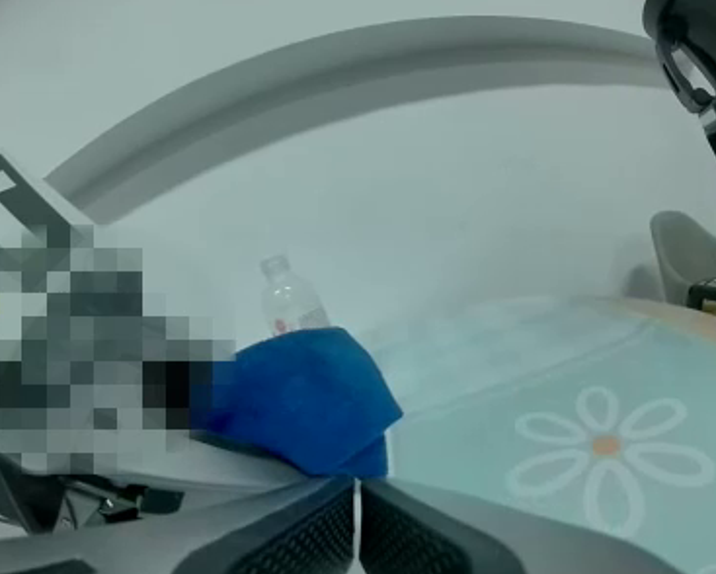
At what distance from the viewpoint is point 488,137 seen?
81.0 centimetres

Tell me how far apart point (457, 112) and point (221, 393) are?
954 mm

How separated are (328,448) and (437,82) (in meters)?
0.99

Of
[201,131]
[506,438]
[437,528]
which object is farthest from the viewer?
[201,131]

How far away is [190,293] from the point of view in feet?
2.47

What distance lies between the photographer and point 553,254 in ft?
2.80

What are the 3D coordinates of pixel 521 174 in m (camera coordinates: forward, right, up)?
(0.826, 0.499, 0.357)

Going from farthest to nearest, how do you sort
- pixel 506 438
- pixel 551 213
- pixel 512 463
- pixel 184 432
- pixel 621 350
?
1. pixel 551 213
2. pixel 621 350
3. pixel 506 438
4. pixel 512 463
5. pixel 184 432

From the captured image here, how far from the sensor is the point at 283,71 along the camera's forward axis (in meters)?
0.68

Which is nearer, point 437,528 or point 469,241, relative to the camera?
point 437,528

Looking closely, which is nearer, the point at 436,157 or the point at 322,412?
the point at 322,412

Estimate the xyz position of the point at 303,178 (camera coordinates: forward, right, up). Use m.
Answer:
(0.768, -0.144, 0.290)

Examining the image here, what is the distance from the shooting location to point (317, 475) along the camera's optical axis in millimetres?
106

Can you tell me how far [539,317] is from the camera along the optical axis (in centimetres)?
44.3

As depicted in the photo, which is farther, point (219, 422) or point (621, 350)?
point (621, 350)

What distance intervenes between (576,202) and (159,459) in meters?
1.16

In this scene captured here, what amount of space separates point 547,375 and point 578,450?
121mm

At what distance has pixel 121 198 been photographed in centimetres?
71.5

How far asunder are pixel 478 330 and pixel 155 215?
0.86 m

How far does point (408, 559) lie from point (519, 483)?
0.528 feet

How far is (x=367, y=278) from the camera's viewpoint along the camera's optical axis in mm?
799

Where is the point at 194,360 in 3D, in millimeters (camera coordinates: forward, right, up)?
(134, -83, -35)

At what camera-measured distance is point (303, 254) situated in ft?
2.56
